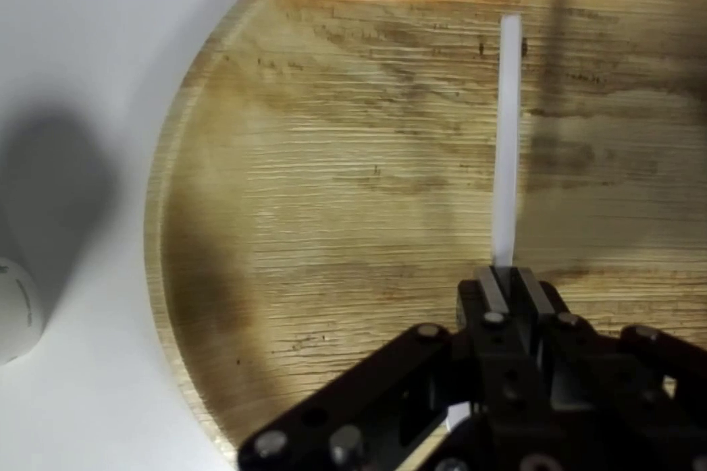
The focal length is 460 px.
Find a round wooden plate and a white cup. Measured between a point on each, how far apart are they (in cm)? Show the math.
Round wooden plate: at (319, 203), depth ≈ 19.4 cm
White cup: at (16, 316), depth ≈ 21.8 cm
Offset across the image ≈ 15.7 cm
Depth offset = 21.8 - 19.4 = 2.4 cm
Straight-line distance = sqrt(offset across the image^2 + depth offset^2) = sqrt(15.7^2 + 2.4^2) = 15.9 cm
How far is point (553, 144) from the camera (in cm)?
17.7
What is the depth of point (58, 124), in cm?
22.0
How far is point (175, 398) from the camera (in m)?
0.22
